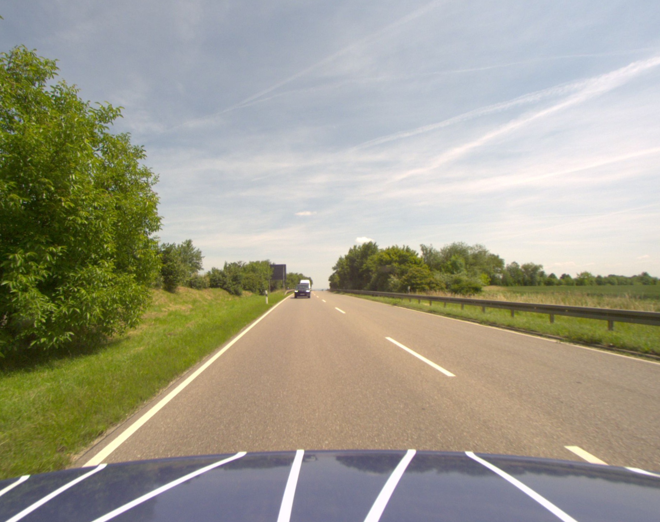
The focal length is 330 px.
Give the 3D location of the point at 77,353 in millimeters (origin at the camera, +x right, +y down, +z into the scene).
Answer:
(-6782, 2480, 8122)

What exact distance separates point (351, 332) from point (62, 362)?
807 centimetres

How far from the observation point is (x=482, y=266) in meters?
65.6

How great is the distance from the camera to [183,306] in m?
18.9

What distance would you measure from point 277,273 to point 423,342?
56.6 m

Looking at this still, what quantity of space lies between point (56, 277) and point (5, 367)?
2256 millimetres

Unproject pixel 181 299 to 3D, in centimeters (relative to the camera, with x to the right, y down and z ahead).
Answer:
(-973, 254, 2060)

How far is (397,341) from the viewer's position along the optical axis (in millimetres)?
9108

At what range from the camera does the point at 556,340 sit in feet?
29.5

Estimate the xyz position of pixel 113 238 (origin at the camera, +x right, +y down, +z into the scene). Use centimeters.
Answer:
(-529, -56, 766)

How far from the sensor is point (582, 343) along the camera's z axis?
26.6 ft

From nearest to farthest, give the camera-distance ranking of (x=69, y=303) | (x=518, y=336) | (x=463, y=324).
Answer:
(x=69, y=303) < (x=518, y=336) < (x=463, y=324)

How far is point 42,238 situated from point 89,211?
3.15 feet

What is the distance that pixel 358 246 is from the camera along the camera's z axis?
207ft

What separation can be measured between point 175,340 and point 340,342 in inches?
200

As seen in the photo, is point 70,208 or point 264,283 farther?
point 264,283

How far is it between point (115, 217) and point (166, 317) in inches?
361

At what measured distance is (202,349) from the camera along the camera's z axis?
7.63 meters

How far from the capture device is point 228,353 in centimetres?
775

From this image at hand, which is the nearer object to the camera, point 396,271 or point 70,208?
point 70,208

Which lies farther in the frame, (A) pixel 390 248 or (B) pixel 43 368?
(A) pixel 390 248

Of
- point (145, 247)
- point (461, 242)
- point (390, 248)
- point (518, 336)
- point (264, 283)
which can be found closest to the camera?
point (145, 247)

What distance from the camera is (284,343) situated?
8.94 metres
